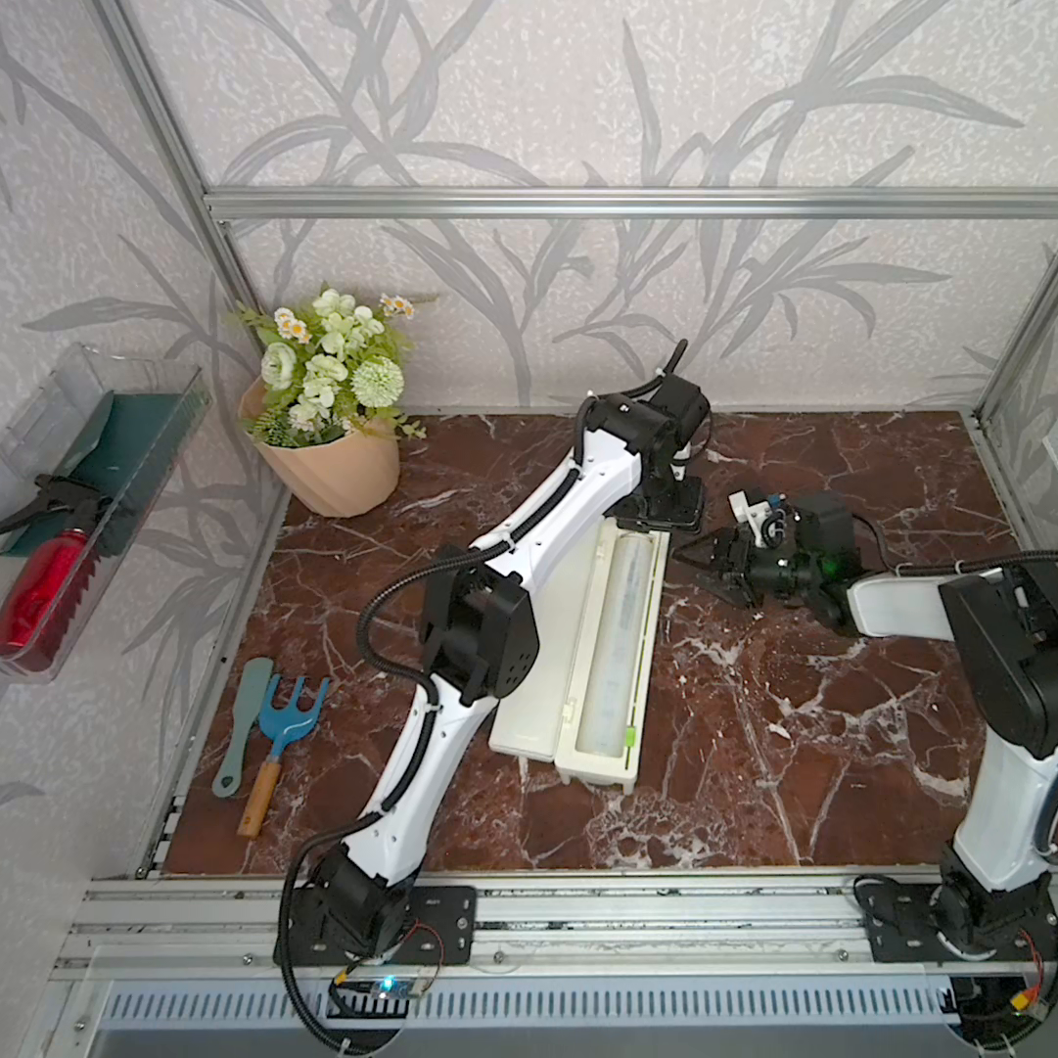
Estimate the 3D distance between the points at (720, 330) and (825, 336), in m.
0.172
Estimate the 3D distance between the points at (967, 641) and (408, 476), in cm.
85.5
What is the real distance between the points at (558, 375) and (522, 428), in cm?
10.9
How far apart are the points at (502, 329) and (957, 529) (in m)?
0.763
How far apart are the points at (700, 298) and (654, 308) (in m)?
0.073
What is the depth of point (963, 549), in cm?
106.3
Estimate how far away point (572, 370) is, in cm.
122.7
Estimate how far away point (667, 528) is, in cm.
84.7
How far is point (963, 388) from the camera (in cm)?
124.2
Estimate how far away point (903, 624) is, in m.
0.672
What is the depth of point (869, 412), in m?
1.247
